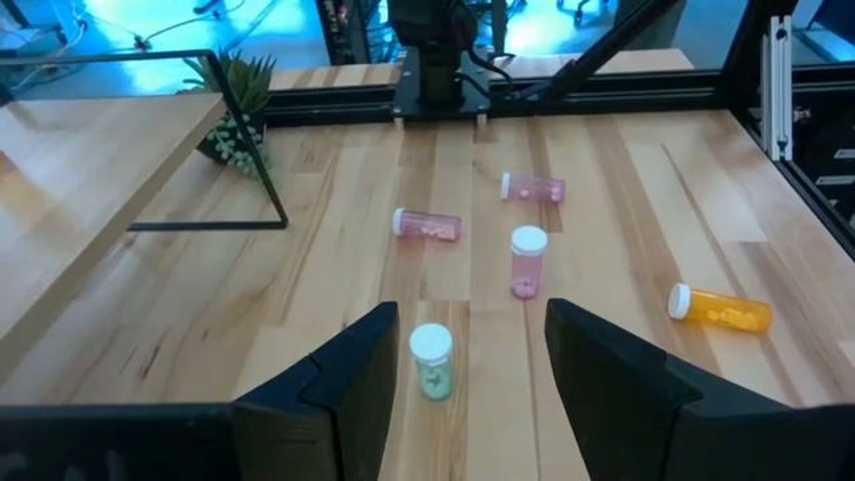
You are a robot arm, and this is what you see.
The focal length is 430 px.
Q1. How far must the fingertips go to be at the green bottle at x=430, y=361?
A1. 6.4 inches

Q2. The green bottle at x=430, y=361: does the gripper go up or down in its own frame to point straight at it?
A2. down

